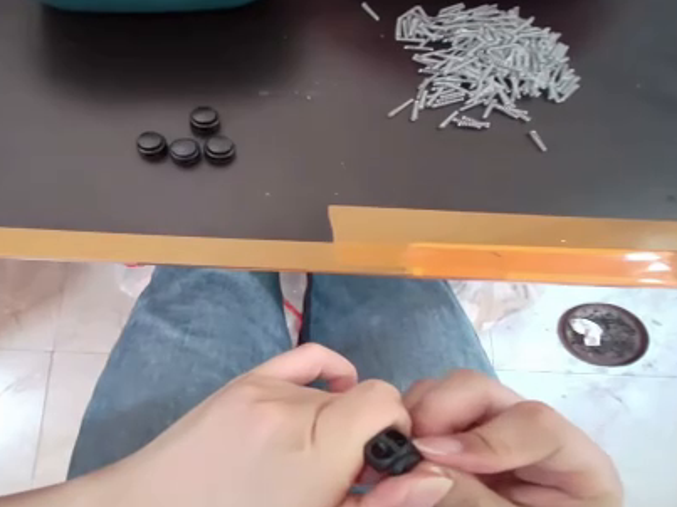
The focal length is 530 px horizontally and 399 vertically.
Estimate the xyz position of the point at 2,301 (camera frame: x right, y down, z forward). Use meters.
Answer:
(-0.654, 0.129, 0.931)

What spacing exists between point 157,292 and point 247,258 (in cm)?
23.0

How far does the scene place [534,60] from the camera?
1.087 feet

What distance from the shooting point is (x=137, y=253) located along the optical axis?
0.268 m

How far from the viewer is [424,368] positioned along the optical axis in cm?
46.3

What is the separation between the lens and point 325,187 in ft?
0.975

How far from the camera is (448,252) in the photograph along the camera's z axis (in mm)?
301

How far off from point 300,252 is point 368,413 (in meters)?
0.127

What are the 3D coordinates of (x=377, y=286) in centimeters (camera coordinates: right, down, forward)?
(3.1, 4.0, 52.3)

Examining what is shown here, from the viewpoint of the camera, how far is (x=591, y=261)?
0.316 metres

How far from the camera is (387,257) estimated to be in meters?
0.294

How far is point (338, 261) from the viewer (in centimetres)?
28.9

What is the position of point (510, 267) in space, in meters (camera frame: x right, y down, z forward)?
(0.084, 0.009, 0.305)

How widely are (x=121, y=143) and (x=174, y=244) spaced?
0.087m

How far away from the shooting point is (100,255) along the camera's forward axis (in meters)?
0.265
